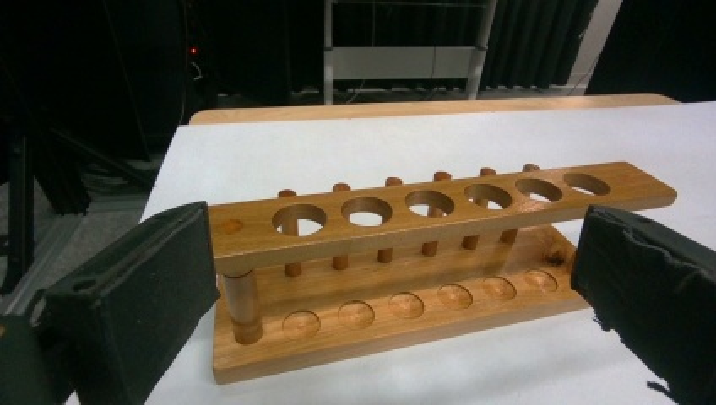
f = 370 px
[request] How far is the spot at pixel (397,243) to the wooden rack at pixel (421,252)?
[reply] 0.092 metres.
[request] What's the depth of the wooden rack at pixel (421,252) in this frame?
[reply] 0.245 metres.
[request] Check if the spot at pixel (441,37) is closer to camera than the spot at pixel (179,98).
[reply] No.
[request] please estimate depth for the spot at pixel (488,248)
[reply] 0.251 metres.
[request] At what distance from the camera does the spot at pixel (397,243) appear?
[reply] 0.157 metres.
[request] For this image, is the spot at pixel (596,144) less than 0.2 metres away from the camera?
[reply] No.
